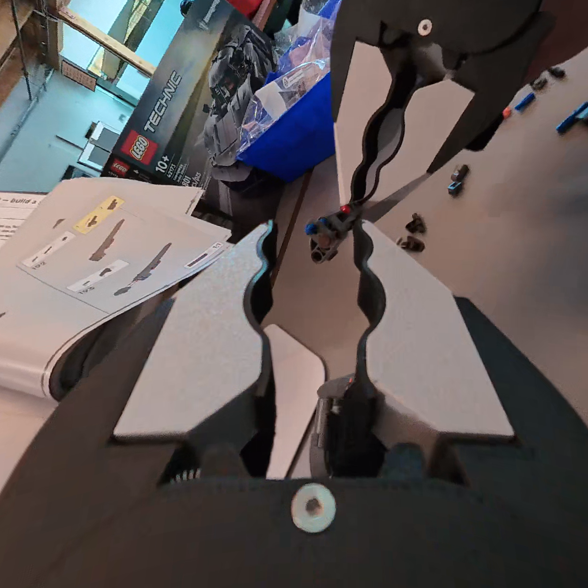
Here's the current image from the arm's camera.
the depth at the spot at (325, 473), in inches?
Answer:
Approximately 10.0 in.
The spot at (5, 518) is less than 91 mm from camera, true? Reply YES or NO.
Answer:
YES
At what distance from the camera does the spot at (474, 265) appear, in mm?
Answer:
About 264 mm from the camera.
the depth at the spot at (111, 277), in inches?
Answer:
That's 13.7 in.
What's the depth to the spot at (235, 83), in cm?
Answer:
The spot at (235, 83) sits about 60.0 cm away.
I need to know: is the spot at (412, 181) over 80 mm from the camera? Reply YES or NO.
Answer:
YES
